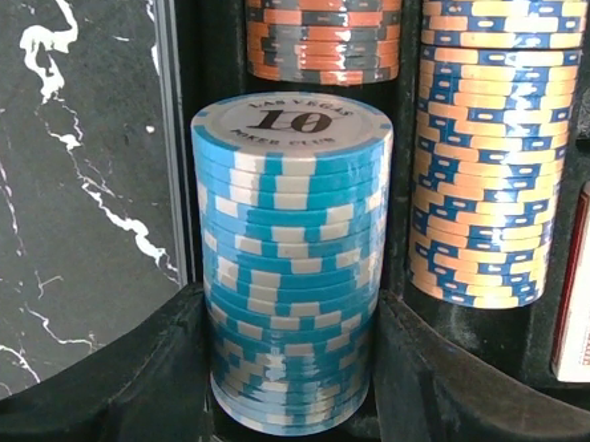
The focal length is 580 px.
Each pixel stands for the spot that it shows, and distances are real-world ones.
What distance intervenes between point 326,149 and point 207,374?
0.216 feet

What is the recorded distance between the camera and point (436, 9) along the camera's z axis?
13.8 cm

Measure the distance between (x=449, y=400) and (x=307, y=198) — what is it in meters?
0.045

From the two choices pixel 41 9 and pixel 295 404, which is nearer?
pixel 295 404

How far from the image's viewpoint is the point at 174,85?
0.133 metres

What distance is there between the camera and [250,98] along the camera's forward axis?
5.04 inches

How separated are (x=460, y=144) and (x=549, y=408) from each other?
0.083 metres

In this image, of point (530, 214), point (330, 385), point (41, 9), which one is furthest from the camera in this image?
point (41, 9)

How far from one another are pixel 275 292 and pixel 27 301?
144 mm

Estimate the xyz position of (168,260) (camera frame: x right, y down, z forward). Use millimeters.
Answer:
(-46, 14, 208)

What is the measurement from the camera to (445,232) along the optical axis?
0.152m

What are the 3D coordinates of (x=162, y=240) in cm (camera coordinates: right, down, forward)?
(-4.7, 0.7, 20.5)

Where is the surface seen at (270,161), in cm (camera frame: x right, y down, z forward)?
(-0.4, -1.1, 10.2)

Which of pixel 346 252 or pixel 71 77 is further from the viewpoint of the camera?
pixel 71 77

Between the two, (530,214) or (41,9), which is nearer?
(530,214)

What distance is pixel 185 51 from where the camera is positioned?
0.444 ft

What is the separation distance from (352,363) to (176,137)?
67 mm

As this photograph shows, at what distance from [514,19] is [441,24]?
1.7 cm

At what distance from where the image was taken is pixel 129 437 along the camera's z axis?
0.075m

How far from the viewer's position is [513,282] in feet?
0.498

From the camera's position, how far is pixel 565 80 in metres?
0.136

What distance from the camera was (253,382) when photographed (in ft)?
0.409

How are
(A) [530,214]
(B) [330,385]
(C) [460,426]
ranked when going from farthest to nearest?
(A) [530,214], (B) [330,385], (C) [460,426]
